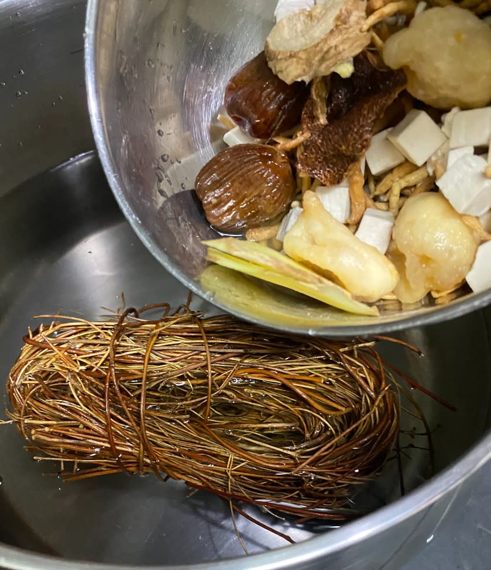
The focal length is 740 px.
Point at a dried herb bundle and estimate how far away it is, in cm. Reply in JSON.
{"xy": [209, 407], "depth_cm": 28.8}
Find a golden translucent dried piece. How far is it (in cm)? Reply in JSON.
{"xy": [281, 272], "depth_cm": 24.4}
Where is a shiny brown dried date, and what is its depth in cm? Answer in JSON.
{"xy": [245, 187], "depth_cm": 27.7}
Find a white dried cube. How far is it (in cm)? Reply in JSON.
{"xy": [417, 137], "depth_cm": 26.3}
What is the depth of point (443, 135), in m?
0.263
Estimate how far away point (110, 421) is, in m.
0.287
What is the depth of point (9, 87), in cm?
36.9
